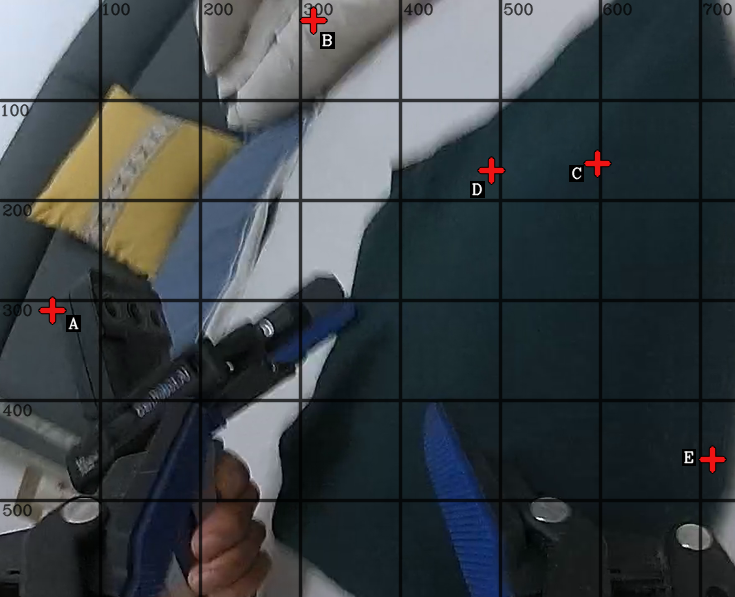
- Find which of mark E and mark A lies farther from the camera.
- I'd go with mark A.
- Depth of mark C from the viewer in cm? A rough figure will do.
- 16 centimetres or so.
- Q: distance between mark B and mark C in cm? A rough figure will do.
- I get 54 centimetres.
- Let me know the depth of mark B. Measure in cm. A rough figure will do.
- About 58 centimetres.
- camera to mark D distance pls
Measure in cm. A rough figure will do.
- Mark D sits about 23 centimetres away.
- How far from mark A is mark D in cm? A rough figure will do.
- The distance is about 137 centimetres.
